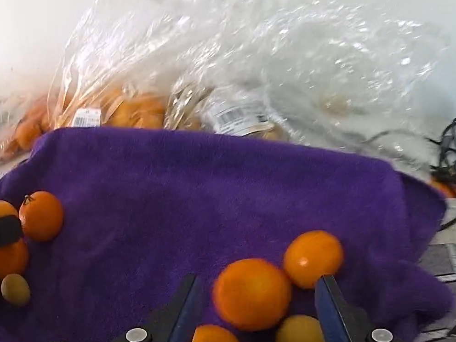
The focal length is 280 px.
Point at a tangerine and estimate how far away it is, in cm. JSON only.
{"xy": [313, 259], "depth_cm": 15.2}
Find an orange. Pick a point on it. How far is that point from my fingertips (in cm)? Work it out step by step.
Where the fingertips would meet: at (261, 286), depth ≈ 12.9 cm
Orange: at (253, 294), depth ≈ 13.7 cm
Ahead = object depth − fingertip depth = 13.7 − 12.9 = 0.8 cm
Right of the fingertips ≈ -0.4 cm
Down from the fingertips ≈ 0.6 cm
Straight-line distance = √(ahead² + right² + down²) = √(0.8² + (-0.4)² + 0.6²) = 1.1 cm
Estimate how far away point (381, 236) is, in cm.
16.8
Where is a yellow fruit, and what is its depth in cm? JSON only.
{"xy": [302, 340], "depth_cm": 12.8}
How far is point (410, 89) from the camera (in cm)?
24.0
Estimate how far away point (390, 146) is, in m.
0.25
